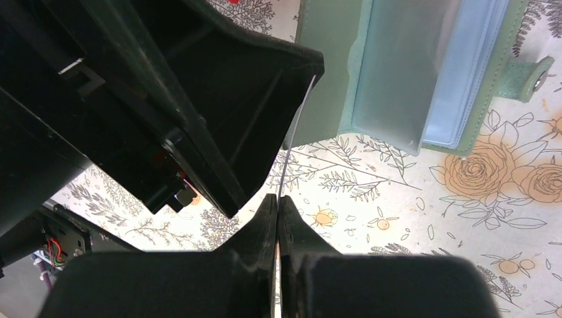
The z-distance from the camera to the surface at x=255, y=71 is 4 inches.
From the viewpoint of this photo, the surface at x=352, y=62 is 7 inches away.
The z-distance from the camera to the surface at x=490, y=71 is 7 inches.
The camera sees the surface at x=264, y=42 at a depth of 4 inches.
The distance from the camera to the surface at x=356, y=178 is 9 inches.
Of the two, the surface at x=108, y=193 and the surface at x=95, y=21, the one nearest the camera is the surface at x=95, y=21.
